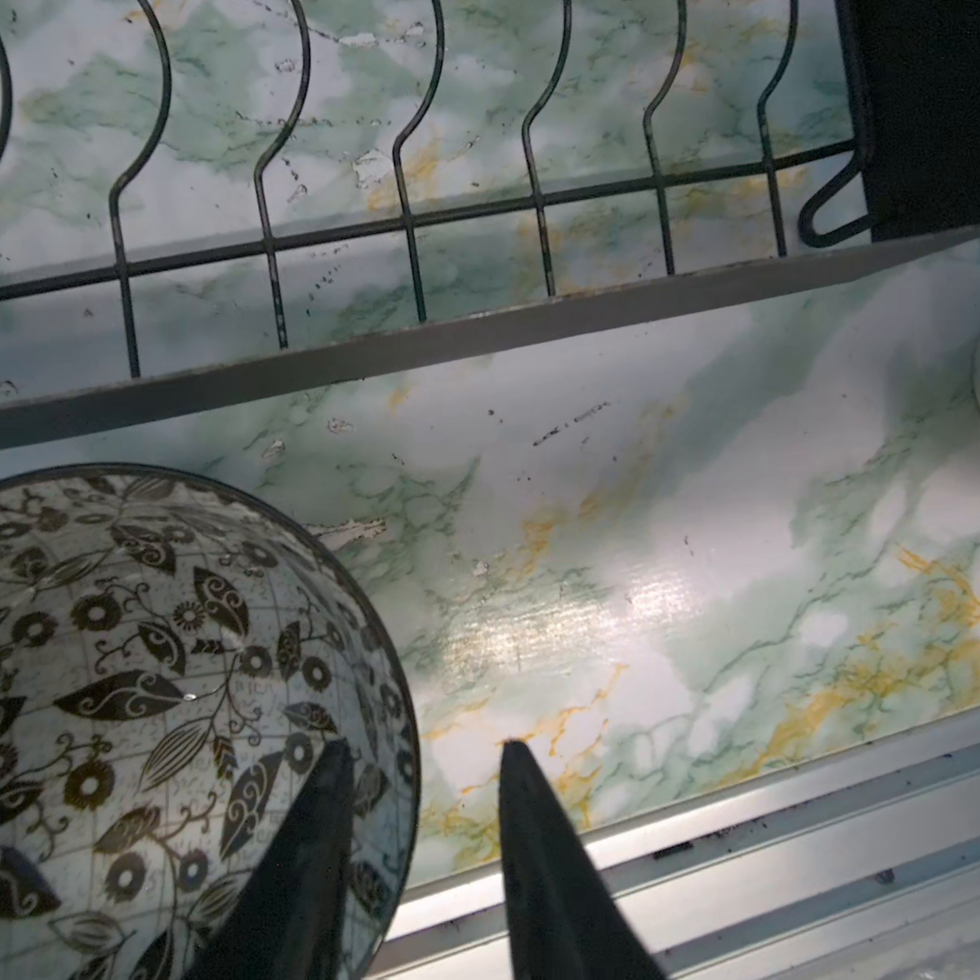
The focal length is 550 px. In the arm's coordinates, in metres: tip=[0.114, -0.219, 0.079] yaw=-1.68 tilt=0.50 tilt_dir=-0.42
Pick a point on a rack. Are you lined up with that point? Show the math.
Rack: pixel (974, 113)
Going straight down, the gripper lands at: (403, 733)
Error right in the picture ≈ 0.140 m
Error up in the picture ≈ 0.128 m
Picture right, in the arm's axes = (cos(yaw), sin(yaw)) = (cos(-1.68), sin(-1.68)) = (-0.109, -0.994)
Picture up, in the arm's axes = (-sin(yaw), cos(yaw)) = (0.994, -0.109)
Move = error right · picture right + error up · picture up = 0.140 · (-0.109, -0.994) + 0.128 · (0.994, -0.109) = (0.112, -0.153) m
Goal = tip + move = (0.114, -0.219) + (0.112, -0.153) = (0.226, -0.372) m
Length of the move = √(0.112² + (-0.153)²) = 0.190 m
Lined up (within 0.02 m)? 0.190 ≥ 0.02, so no
